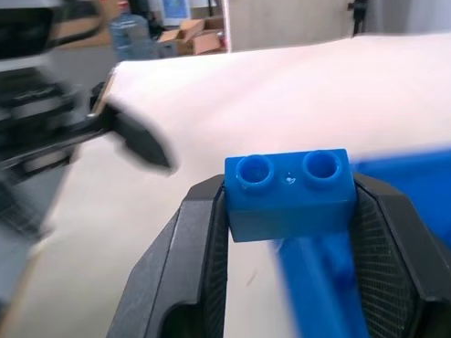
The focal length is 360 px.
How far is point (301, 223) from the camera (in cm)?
9.2
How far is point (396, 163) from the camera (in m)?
0.213
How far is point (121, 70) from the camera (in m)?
0.583
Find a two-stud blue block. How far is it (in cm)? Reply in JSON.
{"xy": [291, 195], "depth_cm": 8.8}
